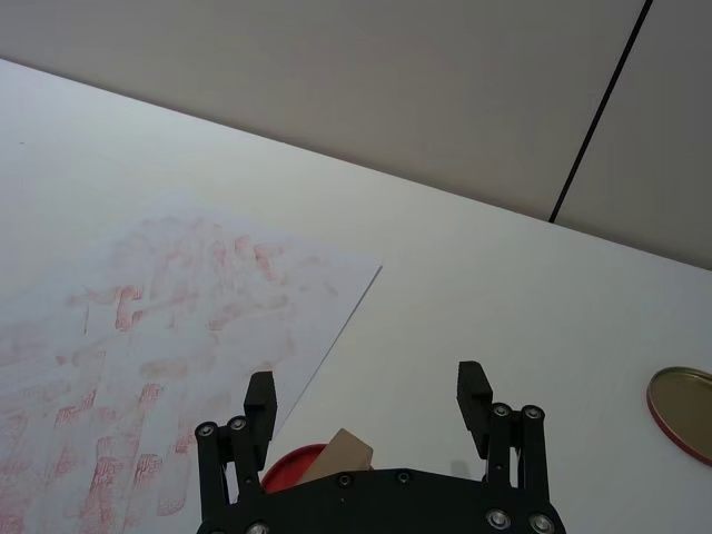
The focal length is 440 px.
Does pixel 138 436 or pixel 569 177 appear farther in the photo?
pixel 569 177

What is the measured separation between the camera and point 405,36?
0.368 m

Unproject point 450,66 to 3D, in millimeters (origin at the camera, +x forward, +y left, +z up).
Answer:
(368, -81, 170)

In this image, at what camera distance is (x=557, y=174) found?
15.16 inches

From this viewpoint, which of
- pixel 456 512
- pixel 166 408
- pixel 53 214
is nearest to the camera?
pixel 456 512

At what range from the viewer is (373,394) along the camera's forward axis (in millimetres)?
261

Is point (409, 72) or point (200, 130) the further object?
point (200, 130)

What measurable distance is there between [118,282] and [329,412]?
0.592 feet

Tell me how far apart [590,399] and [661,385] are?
4.9cm

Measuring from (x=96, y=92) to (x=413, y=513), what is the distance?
2.035 feet

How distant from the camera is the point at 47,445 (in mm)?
222

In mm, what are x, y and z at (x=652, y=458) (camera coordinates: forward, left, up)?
(243, -167, -107)

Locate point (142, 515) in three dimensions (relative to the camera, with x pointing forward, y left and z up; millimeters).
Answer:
(203, 99, -116)

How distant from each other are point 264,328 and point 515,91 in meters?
0.276

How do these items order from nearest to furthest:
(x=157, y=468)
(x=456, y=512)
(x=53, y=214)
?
(x=456, y=512), (x=157, y=468), (x=53, y=214)

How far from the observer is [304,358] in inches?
10.88

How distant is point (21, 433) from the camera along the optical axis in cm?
22.5

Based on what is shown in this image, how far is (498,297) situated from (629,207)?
0.156 metres

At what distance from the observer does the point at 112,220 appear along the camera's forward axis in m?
0.361

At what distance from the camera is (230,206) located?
15.36 inches

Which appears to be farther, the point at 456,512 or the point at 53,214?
the point at 53,214

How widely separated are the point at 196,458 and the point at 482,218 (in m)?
0.305

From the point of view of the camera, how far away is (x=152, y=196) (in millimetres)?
392
